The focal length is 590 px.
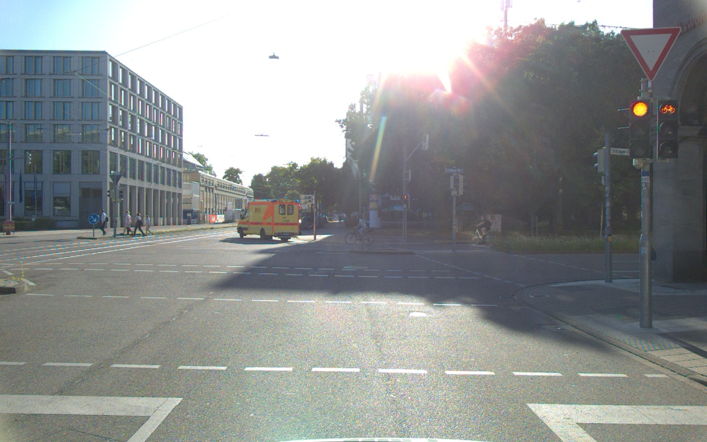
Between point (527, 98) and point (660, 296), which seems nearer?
point (660, 296)

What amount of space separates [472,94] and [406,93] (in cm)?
823

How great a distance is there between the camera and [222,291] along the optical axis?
12.4m

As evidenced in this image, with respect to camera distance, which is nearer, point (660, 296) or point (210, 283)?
point (660, 296)

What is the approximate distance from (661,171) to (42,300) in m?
13.7

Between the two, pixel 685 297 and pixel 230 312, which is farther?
pixel 685 297

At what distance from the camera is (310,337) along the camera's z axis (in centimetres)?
786

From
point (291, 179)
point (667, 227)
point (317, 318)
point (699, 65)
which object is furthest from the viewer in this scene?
point (291, 179)

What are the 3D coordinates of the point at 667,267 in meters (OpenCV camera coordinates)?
(7.28, 1.12, 14.06)

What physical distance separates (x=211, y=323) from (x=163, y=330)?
87 centimetres

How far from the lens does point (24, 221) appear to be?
7222 centimetres

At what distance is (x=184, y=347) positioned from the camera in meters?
7.13

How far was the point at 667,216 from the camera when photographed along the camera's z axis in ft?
46.2

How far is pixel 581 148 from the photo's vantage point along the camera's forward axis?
48.5 meters

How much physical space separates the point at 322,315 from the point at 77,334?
3.63 meters

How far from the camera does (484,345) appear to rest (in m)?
7.60

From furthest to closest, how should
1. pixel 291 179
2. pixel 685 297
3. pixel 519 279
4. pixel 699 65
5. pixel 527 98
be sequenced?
pixel 291 179
pixel 527 98
pixel 519 279
pixel 699 65
pixel 685 297

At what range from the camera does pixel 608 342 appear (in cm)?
795

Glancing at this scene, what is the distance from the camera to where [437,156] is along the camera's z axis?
1734 inches

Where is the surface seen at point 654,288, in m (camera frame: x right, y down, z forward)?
(6.22, 1.43, 12.54)

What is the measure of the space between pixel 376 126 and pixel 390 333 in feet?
143

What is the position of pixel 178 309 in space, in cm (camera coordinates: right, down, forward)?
(-307, 149, 1010)

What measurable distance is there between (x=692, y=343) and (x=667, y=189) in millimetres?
7567
